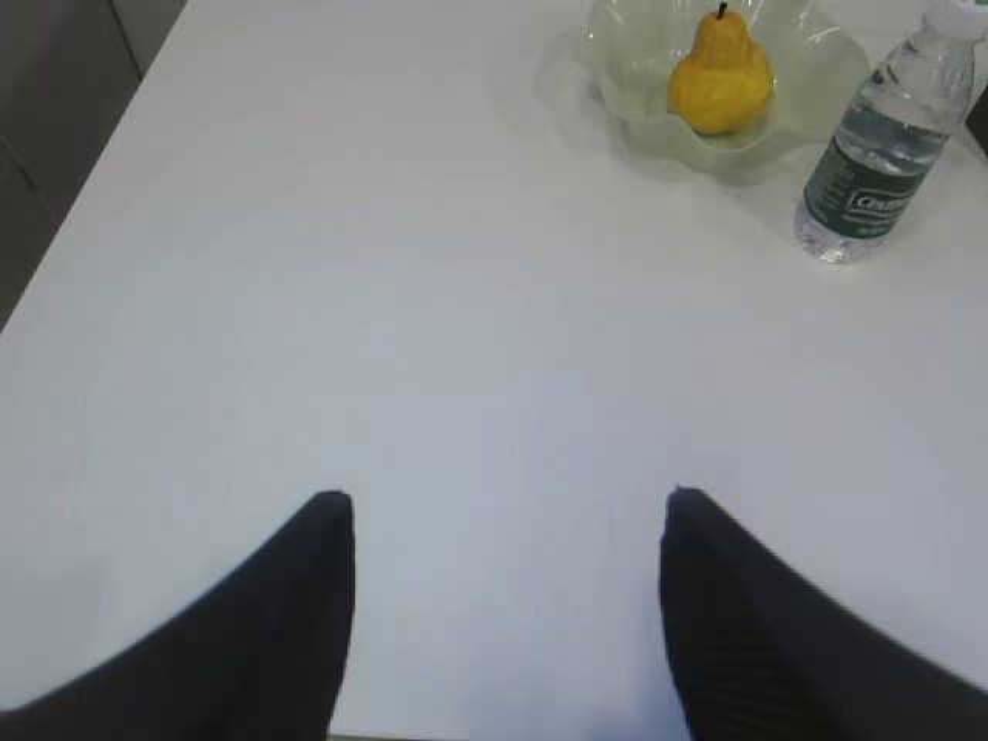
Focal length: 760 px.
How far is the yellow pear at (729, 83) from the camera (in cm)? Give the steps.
True size: about 7.0 cm
Edge pixels: (692, 49), (761, 113)
Apparent size = sqrt((761 - 692)^2 + (113 - 49)^2) = 94 px
Depth = focal length * true size / apparent size = 760 * 7.0 / 94 = 56.6 cm
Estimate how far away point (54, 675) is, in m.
0.342
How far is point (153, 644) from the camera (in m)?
0.077
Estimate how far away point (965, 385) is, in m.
0.458
